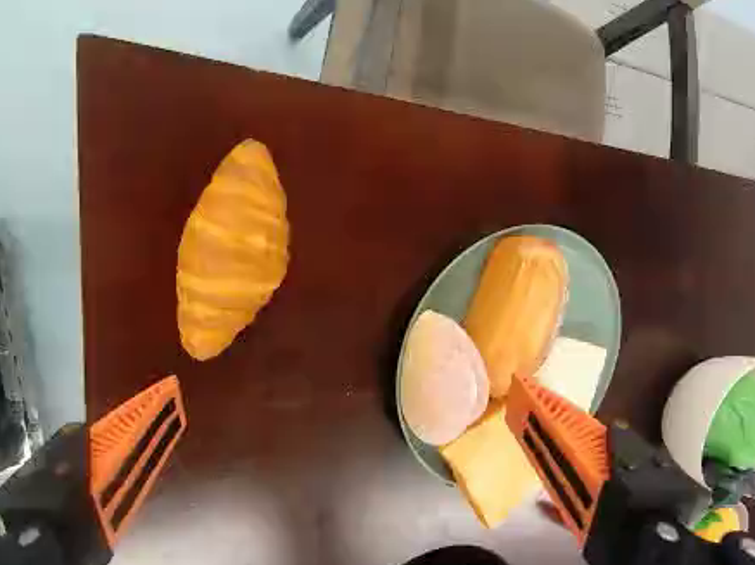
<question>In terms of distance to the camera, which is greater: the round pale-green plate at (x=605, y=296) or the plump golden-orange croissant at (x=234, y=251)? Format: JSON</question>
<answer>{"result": "round pale-green plate"}</answer>
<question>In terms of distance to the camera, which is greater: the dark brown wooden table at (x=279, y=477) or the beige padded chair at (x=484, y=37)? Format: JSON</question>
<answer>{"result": "beige padded chair"}</answer>
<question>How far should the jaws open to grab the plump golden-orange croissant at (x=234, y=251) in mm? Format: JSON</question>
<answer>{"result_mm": 66}</answer>
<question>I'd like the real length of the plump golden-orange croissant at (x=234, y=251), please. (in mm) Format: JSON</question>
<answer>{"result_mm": 125}</answer>
